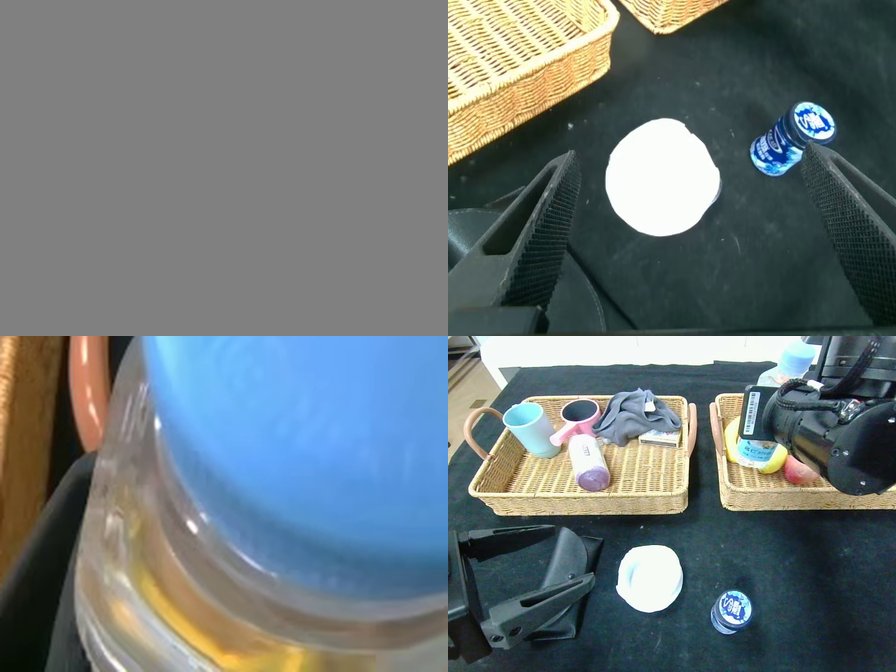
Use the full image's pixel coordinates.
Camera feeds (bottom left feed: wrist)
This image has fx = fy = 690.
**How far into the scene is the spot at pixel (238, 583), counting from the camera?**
It's about 0.078 metres away.

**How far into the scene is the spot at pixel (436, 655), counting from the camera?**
It's about 0.081 metres away.

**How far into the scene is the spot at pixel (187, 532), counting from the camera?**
It's about 0.080 metres away.

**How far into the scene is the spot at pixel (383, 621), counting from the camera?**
It's about 0.077 metres away.

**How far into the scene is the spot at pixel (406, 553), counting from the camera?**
It's about 0.058 metres away.

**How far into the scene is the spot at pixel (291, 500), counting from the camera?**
It's about 0.058 metres away.

